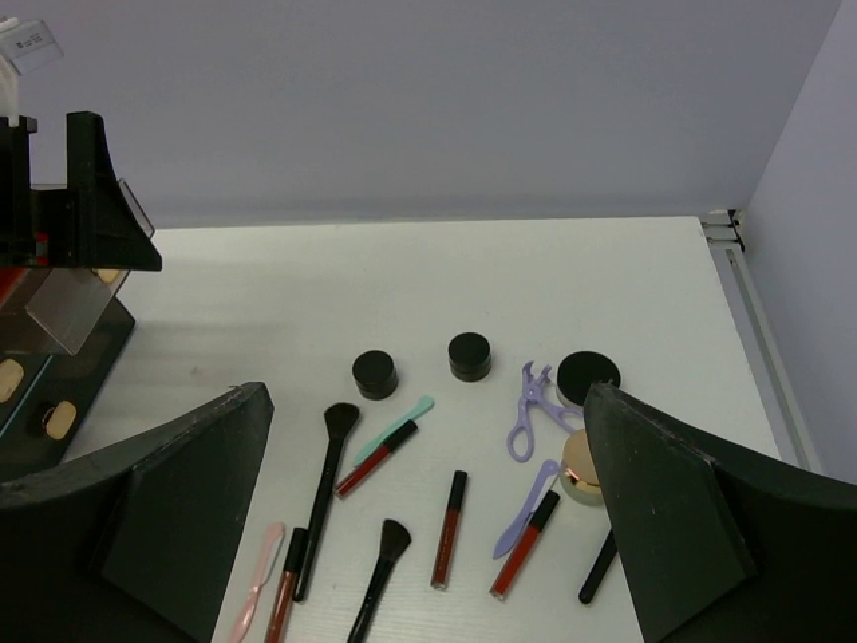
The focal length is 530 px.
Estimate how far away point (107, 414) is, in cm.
59.7
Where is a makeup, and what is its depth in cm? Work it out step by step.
Location: (450, 529)
Endpoints: (438, 587), (461, 470)
Apparent size = sqrt((461 - 438)^2 + (587 - 470)^2) = 119 px
True size ≈ 10.3 cm
Depth = focal length * true size / apparent size = 530 * 10.3 / 119 = 45.9 cm
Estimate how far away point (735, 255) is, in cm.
66.9
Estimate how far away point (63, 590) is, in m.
0.067
